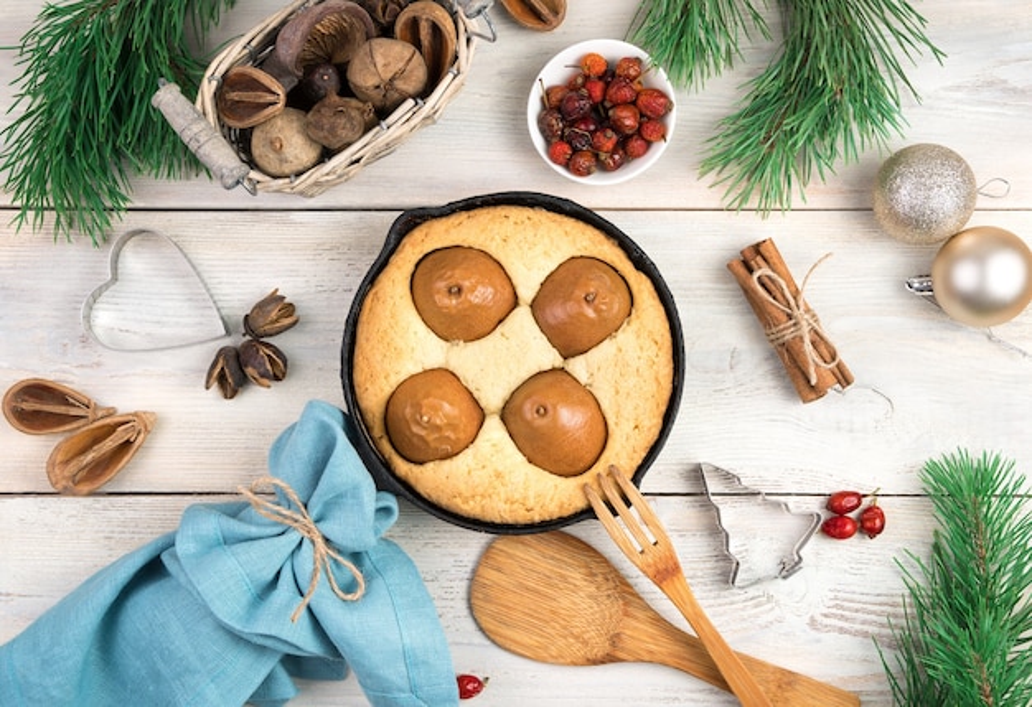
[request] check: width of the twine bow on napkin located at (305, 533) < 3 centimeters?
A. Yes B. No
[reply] B
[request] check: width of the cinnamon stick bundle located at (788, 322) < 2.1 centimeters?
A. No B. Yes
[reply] A
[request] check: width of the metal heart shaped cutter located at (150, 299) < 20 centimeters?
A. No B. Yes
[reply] B
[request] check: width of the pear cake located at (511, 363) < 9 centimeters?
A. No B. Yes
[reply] A
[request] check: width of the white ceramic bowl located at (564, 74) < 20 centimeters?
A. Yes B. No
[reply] A
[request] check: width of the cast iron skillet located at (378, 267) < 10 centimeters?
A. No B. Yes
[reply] A
